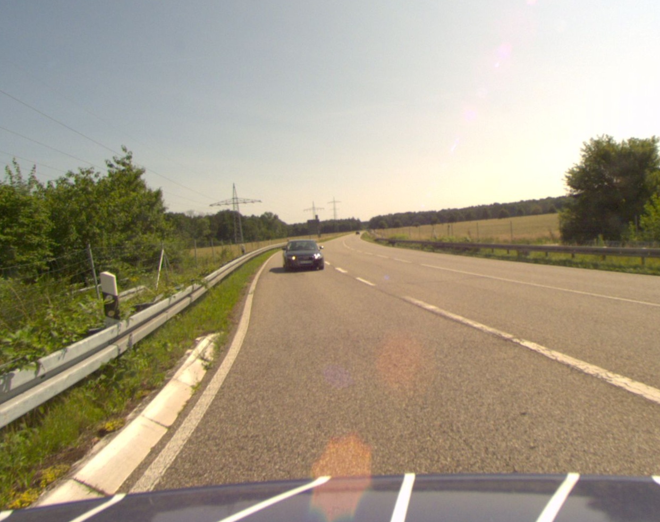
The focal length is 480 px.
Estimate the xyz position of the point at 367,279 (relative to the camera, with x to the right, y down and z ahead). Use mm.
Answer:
(1521, 671, 17597)

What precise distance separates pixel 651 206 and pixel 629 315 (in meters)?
22.2

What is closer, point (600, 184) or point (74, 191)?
point (74, 191)

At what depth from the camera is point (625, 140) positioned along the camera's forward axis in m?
26.6

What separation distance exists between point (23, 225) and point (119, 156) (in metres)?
6.81

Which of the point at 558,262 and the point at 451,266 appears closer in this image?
the point at 558,262

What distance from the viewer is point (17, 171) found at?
73.6 ft

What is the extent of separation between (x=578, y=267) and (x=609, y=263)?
111 cm

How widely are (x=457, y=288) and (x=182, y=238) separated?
15.7 meters

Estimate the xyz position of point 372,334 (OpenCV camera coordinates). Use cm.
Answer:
(77, 120, 803)

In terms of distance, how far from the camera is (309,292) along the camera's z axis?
14.7m

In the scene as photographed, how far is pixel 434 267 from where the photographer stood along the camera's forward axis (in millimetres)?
22521

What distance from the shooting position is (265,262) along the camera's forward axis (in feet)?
103

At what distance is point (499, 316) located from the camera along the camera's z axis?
919 cm

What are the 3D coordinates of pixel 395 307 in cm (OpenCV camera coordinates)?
(153, 103, 1076)

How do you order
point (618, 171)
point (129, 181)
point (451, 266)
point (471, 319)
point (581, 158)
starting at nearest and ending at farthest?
1. point (471, 319)
2. point (129, 181)
3. point (451, 266)
4. point (618, 171)
5. point (581, 158)

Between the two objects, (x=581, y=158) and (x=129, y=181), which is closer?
(x=129, y=181)

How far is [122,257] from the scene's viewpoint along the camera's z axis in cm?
2251

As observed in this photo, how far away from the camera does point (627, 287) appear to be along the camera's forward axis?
12.3 meters

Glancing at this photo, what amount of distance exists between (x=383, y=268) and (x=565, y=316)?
559 inches

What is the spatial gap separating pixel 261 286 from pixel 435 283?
5835 millimetres

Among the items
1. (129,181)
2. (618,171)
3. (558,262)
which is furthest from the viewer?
(618,171)

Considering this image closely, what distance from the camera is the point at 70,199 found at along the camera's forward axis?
19.4 metres
